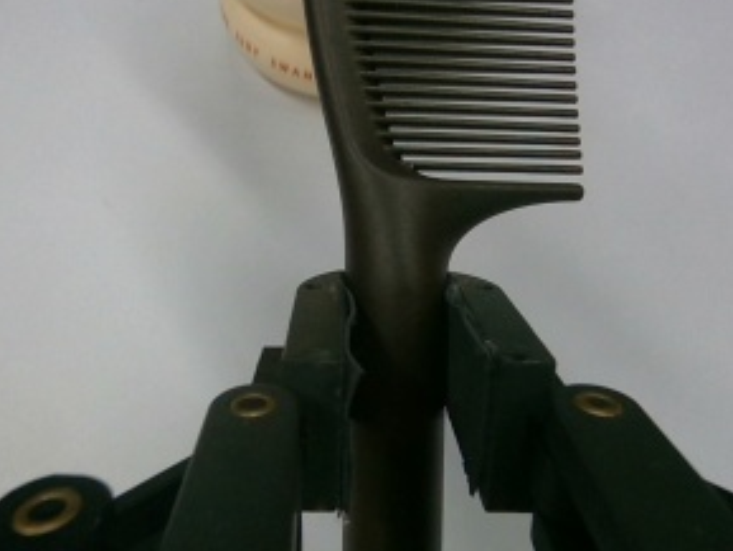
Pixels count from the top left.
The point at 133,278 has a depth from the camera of 19.3 centimetres.
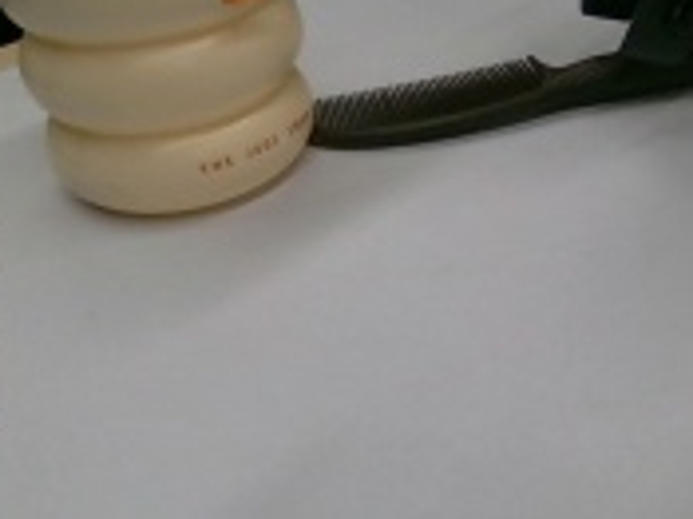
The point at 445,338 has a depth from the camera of 24.5 centimetres.
